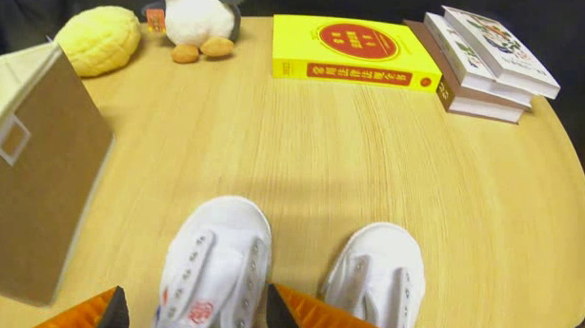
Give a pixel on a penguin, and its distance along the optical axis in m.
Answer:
(191,7), 0.413 m

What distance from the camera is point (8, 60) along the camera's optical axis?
226mm

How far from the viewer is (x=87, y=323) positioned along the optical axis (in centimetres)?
8.7

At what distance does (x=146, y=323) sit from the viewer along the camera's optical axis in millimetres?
223

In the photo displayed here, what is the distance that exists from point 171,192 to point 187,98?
174 millimetres

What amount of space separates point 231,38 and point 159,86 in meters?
0.157

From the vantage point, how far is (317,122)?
1.286 feet

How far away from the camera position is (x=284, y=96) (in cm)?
42.1

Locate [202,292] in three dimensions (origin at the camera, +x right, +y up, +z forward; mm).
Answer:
(-52, -95, 179)

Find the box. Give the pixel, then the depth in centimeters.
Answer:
(0,178), 15.5 centimeters

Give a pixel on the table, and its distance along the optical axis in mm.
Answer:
(333, 164), 352 mm

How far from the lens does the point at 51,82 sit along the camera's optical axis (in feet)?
0.698

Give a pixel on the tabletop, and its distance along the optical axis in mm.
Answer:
(295, 144), 366 mm

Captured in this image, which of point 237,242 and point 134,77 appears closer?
point 237,242

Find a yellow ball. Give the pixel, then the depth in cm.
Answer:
(98, 40), 38.4 cm

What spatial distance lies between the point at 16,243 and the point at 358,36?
1.827ft

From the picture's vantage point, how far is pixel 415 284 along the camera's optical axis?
221mm

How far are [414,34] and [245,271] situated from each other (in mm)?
546

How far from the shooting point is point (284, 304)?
0.128 m

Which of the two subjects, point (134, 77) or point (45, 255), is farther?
point (134, 77)

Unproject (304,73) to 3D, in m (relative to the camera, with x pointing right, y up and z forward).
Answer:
(0.023, 0.148, 0.441)

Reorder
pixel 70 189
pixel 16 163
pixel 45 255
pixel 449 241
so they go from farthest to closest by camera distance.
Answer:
pixel 449 241 → pixel 70 189 → pixel 45 255 → pixel 16 163

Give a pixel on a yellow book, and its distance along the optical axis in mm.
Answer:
[353, 52], 439 mm
